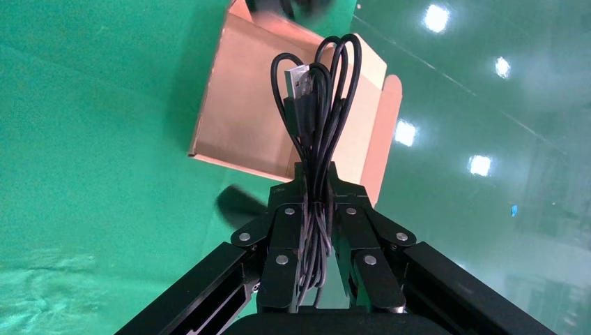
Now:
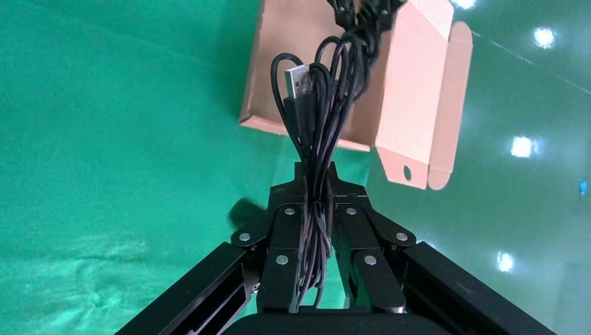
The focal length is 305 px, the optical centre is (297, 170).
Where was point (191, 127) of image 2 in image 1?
[143, 157]
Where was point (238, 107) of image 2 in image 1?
[187, 142]
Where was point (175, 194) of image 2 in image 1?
[124, 214]
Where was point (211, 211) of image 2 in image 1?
[156, 229]
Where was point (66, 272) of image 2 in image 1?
[16, 281]
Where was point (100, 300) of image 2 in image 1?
[47, 306]
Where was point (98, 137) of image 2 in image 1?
[56, 163]
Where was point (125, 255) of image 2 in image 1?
[73, 267]
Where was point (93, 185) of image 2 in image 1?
[47, 205]
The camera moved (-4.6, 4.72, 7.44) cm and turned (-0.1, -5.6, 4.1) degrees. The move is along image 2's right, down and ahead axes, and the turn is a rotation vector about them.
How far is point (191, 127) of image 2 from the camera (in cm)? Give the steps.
In image 1: (143, 157)
Lens distortion: small
Without the rotation = (143, 157) rotated by (0.1, 5.6, -4.1) degrees = (178, 167)
Parallax in y = 167 - 127 = 40 px
Pixels from centre = 167 - 170 = -3 px
Depth = (focal length * move down - pixels from centre * move ahead) / parallax = (305 * 4.72 - (-3) * 7.44) / 40 = (1439.6 - (-22.32)) / 40 = 1461.92 / 40 = 36.5 cm
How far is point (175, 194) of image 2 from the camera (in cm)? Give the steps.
In image 1: (124, 214)
Lens distortion: small
Without the rotation = (124, 214) rotated by (0.1, 5.6, -4.1) degrees = (165, 222)
Parallax in y = 222 - 194 = 28 px
Pixels from centre = 222 - 170 = 52 px
Depth = (focal length * move down - pixels from centre * move ahead) / parallax = (305 * 4.72 - 52 * 7.44) / 28 = (1439.6 - 386.88) / 28 = 1052.72 / 28 = 37.6 cm
